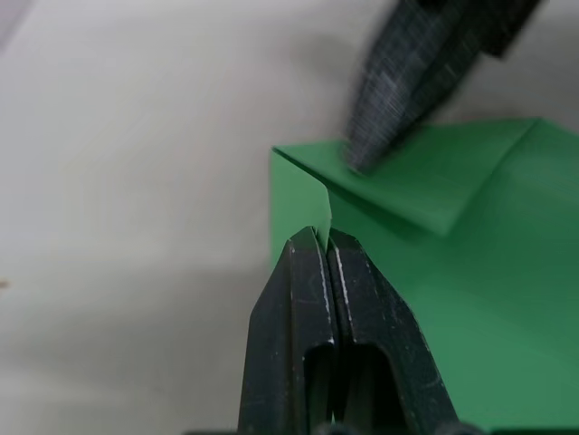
- closer: the point at (363, 85) or the point at (280, 274): the point at (280, 274)
- camera-nearest of the point at (407, 23) and the point at (359, 315): the point at (359, 315)
- distance from camera to the point at (42, 379): 10.9 cm
- the point at (525, 17) camera range: 10.9 cm
- the point at (151, 379) camera range: 10.5 cm
